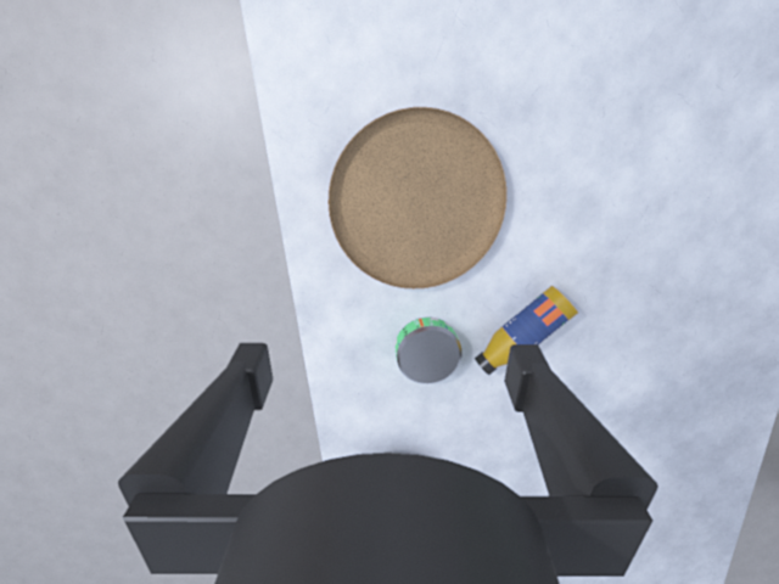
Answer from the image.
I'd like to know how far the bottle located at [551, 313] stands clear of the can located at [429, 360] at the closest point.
0.021m
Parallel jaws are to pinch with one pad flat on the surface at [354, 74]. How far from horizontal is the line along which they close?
90 deg
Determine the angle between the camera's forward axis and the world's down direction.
21 deg
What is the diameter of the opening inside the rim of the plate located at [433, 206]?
0.201m
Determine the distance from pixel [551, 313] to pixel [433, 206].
0.194m
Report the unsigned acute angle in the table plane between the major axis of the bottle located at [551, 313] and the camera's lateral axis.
44 deg
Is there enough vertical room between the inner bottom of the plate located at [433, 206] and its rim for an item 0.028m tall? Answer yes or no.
No
